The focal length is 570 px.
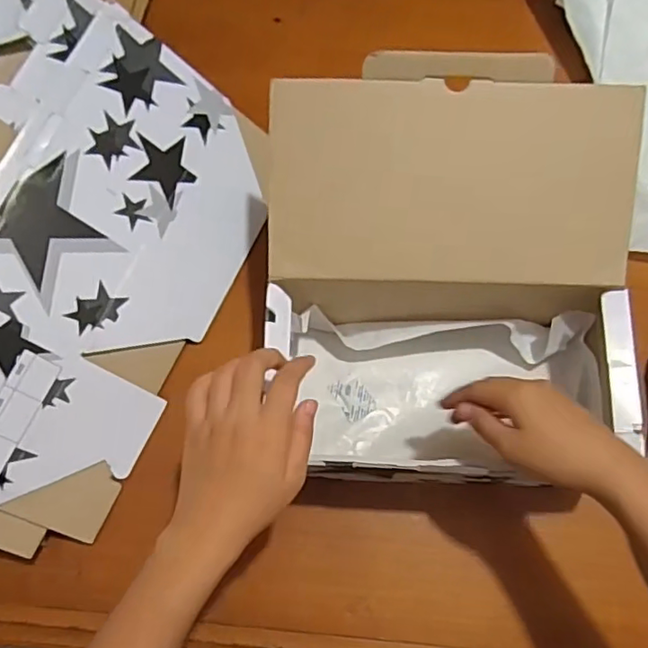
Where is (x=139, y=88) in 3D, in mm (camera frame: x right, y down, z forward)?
(-159, -195, 544)

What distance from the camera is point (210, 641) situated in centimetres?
45.0

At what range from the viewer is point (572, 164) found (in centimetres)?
45.7

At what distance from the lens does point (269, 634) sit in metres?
0.45

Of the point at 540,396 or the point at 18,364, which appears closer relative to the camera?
the point at 540,396

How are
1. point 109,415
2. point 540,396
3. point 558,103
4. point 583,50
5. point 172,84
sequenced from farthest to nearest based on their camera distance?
point 583,50
point 172,84
point 109,415
point 558,103
point 540,396

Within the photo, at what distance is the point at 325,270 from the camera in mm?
474

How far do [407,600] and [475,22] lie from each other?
23.42 inches

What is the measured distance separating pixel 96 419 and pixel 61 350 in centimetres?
6.5

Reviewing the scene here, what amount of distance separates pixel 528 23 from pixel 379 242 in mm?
350

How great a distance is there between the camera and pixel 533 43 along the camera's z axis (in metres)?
0.66

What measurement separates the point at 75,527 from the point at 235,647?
17.4 cm

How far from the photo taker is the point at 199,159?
0.56m

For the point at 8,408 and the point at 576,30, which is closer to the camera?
the point at 8,408

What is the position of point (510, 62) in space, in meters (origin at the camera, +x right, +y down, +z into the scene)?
(0.136, -0.183, 0.450)

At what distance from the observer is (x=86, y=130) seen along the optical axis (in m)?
0.52

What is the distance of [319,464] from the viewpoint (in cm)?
40.9

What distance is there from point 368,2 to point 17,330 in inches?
19.44

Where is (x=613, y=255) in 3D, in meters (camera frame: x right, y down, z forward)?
(0.226, -0.048, 0.452)

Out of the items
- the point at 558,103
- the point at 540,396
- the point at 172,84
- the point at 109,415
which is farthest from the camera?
the point at 172,84

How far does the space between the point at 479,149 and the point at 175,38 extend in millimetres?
362

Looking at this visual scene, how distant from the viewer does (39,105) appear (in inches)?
19.85
